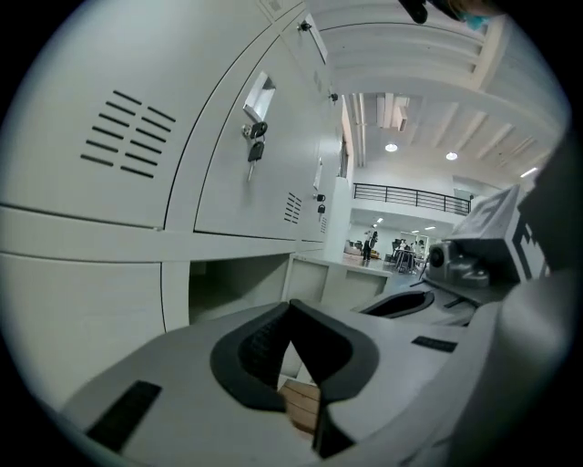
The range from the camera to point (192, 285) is 41.0 cm.
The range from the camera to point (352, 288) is 30.5 cm.
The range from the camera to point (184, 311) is 12.1 cm.
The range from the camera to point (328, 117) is 42.3 cm.
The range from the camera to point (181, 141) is 9.4 cm.
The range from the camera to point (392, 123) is 346.6 cm.
